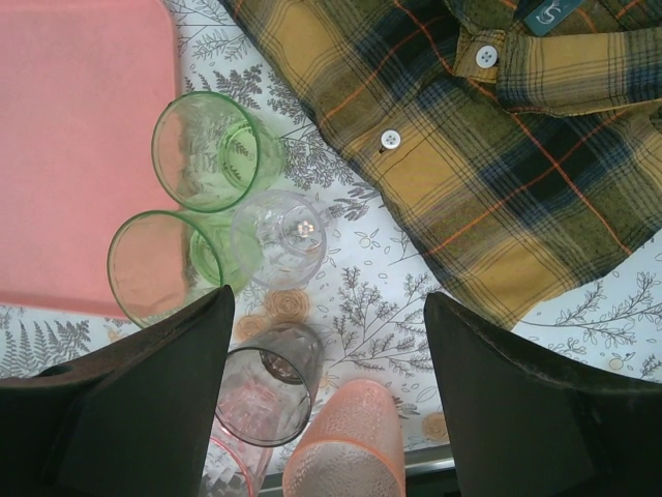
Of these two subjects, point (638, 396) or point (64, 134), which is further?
point (64, 134)

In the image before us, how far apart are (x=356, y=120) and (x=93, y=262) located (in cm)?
27.4

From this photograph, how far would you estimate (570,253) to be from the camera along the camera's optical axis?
263 millimetres

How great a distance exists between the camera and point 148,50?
322mm

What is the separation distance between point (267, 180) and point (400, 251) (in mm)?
114

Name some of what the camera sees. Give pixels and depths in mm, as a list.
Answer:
- plaid cloth [497, 135]: 249 mm

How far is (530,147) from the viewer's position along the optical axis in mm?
246

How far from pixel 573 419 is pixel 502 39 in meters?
0.24

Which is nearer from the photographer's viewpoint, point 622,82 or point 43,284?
point 622,82

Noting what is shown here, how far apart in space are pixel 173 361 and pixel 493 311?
0.23 m

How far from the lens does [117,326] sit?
382 mm

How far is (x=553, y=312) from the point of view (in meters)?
0.29

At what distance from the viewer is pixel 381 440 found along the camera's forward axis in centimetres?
25.1

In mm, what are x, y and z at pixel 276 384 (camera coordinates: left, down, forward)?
(47, 116, 341)

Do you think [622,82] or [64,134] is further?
[64,134]

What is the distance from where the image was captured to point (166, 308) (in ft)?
0.96

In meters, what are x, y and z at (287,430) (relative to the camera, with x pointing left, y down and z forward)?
(0.032, 0.128, 0.283)

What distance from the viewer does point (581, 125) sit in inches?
9.48
